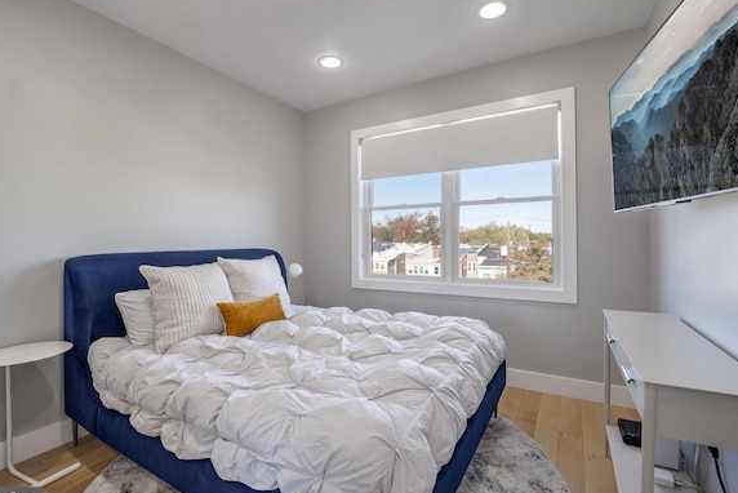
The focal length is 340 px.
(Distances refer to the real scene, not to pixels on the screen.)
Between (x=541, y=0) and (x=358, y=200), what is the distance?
7.18 feet

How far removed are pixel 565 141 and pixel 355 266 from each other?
7.21 ft

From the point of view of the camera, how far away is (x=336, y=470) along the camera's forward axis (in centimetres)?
100

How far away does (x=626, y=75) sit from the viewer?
1.79 m

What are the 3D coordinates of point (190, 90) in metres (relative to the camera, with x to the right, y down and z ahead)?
(-1.47, -1.28, 2.75)

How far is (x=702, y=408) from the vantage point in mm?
1003

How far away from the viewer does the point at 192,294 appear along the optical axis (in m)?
2.11

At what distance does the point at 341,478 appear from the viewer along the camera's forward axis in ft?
3.25

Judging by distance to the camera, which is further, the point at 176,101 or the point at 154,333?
the point at 176,101

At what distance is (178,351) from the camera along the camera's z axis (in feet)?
6.06

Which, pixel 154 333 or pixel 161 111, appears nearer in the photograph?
pixel 154 333

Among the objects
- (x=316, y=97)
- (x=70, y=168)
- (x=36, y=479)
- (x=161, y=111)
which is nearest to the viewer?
(x=36, y=479)

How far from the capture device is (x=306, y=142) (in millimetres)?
3945

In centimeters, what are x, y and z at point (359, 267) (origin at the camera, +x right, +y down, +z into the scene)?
(-11, 23, 362)

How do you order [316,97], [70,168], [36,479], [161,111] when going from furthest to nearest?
1. [316,97]
2. [161,111]
3. [70,168]
4. [36,479]

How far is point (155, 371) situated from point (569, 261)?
2.78 metres

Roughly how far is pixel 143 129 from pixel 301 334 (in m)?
1.91

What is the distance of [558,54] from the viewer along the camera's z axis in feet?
8.65

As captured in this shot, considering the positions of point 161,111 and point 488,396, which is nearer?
point 488,396

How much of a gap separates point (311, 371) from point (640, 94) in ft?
6.59

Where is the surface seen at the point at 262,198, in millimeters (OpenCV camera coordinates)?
(-1086, -494, 3428)

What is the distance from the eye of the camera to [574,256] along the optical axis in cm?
261

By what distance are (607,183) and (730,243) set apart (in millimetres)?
1317
